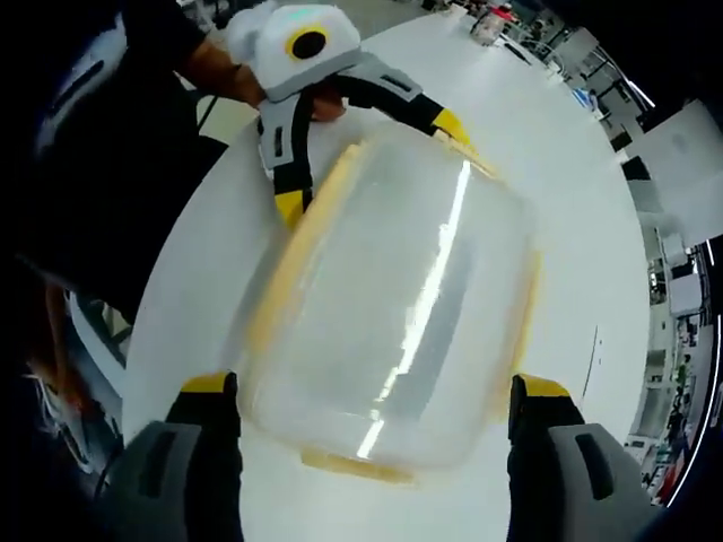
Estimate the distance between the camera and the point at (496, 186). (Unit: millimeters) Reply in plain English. The camera sees the point at (496, 186) at a depth of 254 mm.
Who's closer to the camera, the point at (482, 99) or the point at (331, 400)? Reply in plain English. The point at (482, 99) and the point at (331, 400) differ in depth, and the closer of them is the point at (331, 400).
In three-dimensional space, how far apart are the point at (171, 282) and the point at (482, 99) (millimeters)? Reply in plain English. The Euclidean distance from the point at (171, 282) to the point at (482, 99) measures 512 mm.
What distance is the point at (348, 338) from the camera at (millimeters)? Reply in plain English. From the lens, the point at (348, 338) is about 179 mm away.
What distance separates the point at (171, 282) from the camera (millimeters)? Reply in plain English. The estimated depth of the point at (171, 282) from the camera is 151 mm.
